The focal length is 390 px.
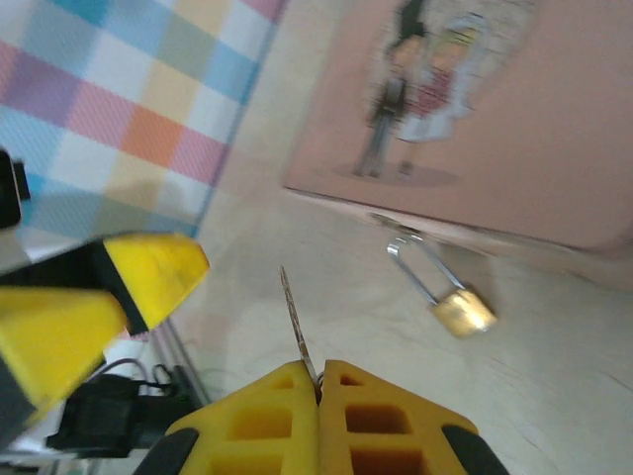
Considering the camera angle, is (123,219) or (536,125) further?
(123,219)

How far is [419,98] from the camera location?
0.211 metres

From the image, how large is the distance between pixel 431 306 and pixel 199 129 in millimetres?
624

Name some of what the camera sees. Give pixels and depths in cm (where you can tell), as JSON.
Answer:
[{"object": "pink picture tin", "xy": [514, 148], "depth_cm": 15.7}, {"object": "small brass padlock", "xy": [463, 310], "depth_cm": 23.0}, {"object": "thin grey key", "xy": [295, 322]}]

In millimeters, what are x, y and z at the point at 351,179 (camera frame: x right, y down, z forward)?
(24, -36, 240)

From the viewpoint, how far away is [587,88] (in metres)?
0.140

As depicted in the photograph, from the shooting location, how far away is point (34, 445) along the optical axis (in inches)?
15.50

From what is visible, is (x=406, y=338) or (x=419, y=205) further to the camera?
(x=406, y=338)

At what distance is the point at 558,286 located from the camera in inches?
8.19

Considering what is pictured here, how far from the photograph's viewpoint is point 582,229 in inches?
5.04

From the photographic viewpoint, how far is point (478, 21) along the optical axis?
19.3 centimetres

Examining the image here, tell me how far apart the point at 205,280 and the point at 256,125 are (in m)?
0.265

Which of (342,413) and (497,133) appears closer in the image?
(342,413)

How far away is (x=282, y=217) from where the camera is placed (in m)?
0.475

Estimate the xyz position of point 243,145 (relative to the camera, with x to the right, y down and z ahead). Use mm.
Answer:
(-115, -157, 655)

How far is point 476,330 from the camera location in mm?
237

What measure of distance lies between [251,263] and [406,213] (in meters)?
0.335

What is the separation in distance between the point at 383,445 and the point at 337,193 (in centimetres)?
19.8
